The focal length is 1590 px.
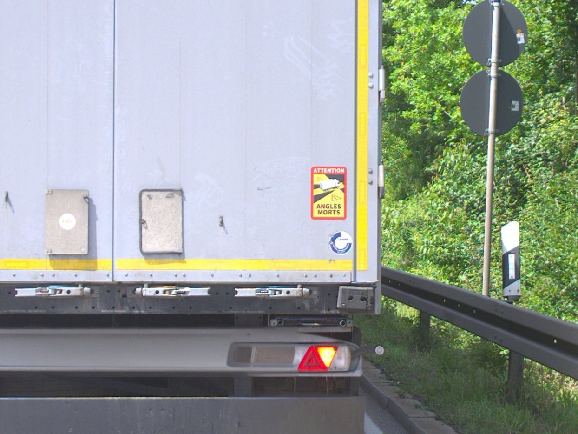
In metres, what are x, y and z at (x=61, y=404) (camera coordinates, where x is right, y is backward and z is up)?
(-1.23, -8.52, -1.00)

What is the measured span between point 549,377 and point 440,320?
3841mm

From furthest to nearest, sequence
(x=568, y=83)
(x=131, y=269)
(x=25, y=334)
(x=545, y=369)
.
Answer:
(x=568, y=83)
(x=545, y=369)
(x=25, y=334)
(x=131, y=269)

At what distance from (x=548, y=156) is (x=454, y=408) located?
11.0 metres

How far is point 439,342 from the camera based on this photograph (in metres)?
14.9

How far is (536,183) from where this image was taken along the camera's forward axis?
21887 millimetres

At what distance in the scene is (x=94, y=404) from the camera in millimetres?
8595

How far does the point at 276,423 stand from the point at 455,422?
3.02m

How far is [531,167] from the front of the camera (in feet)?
71.1

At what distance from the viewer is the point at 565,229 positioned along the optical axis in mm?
18980

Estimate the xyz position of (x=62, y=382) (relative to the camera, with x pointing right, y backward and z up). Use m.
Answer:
(-1.16, -8.13, -0.84)

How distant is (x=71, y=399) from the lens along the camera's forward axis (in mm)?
8526

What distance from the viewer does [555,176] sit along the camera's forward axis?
60.2 feet

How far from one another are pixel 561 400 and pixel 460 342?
13.1 feet

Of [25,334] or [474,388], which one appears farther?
[474,388]

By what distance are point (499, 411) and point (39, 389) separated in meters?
3.49

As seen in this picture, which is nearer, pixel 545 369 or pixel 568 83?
pixel 545 369

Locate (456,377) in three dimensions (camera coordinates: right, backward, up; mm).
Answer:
(1346, -12907, -1285)

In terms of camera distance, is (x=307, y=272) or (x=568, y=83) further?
(x=568, y=83)

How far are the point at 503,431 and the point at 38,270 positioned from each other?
3.62 metres

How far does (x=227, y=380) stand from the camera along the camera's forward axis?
829 centimetres

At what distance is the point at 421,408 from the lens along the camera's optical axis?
1108cm

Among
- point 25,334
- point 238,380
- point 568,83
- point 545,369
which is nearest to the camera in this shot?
point 238,380
